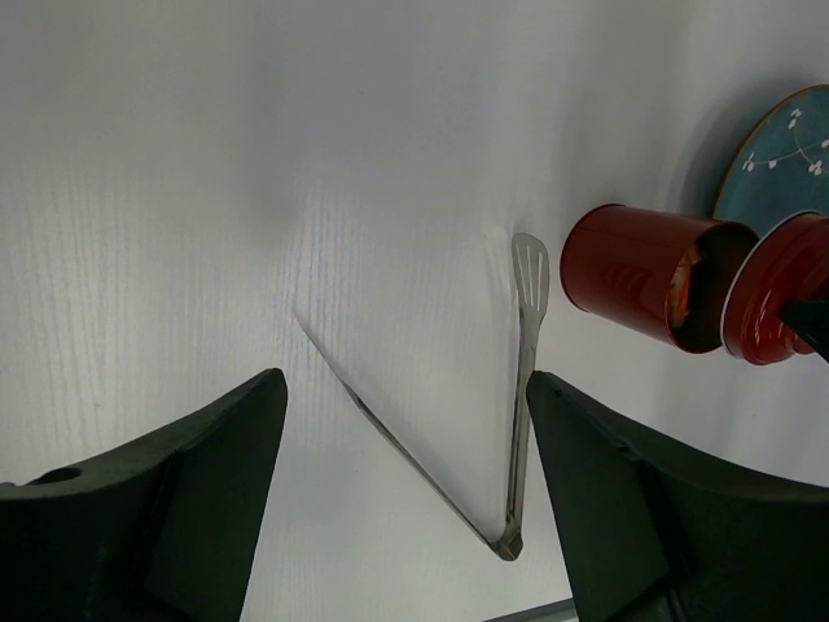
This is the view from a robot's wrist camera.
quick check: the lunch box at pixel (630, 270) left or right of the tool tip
right
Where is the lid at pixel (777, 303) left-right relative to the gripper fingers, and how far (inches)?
right 7.2 inches
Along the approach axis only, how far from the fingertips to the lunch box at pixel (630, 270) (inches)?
6.0 inches
